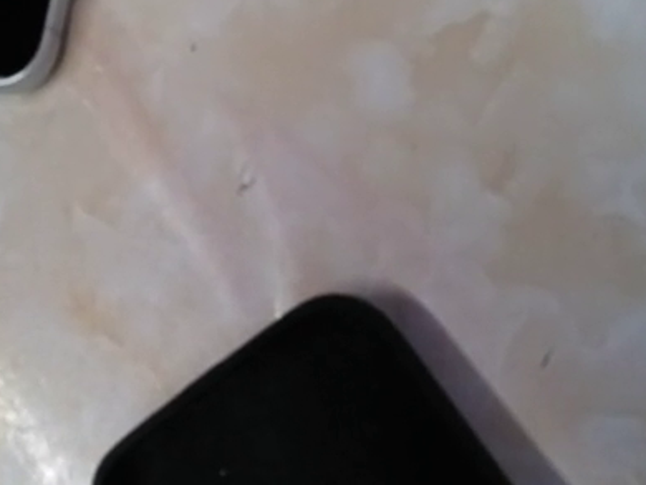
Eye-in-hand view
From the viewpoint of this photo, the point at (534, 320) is 17 cm away.
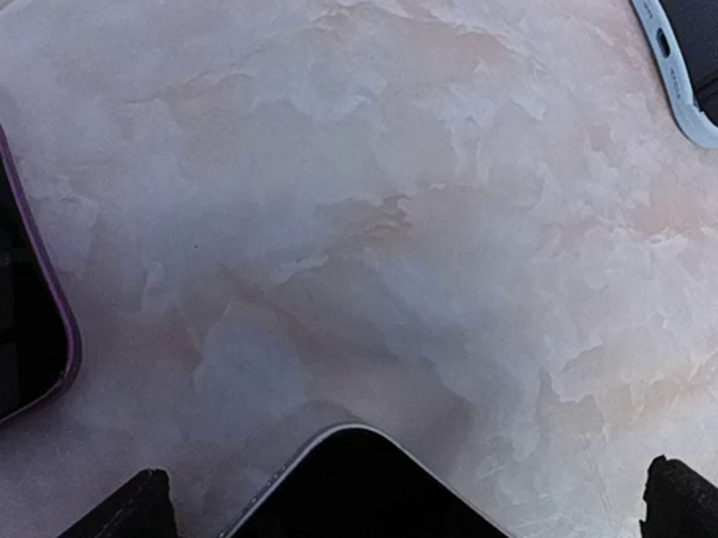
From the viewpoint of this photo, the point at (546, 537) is 12 cm away.
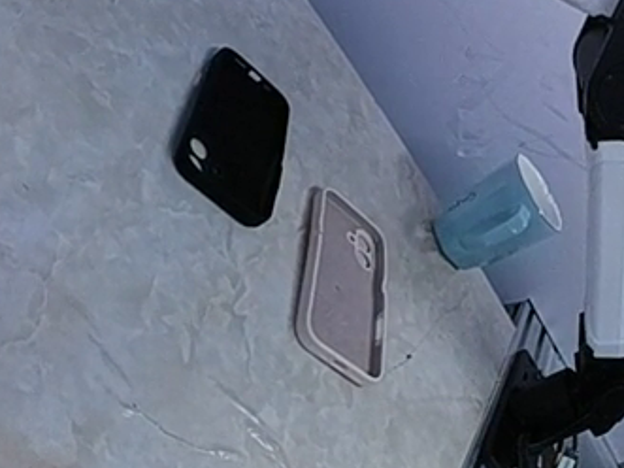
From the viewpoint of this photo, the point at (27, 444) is 25 cm away.
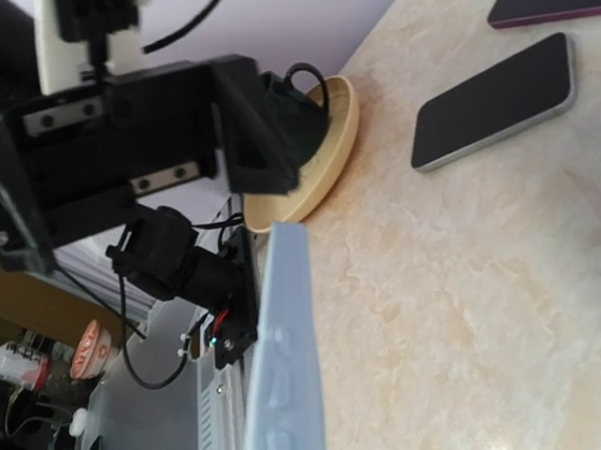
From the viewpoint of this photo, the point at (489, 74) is 40 cm away.
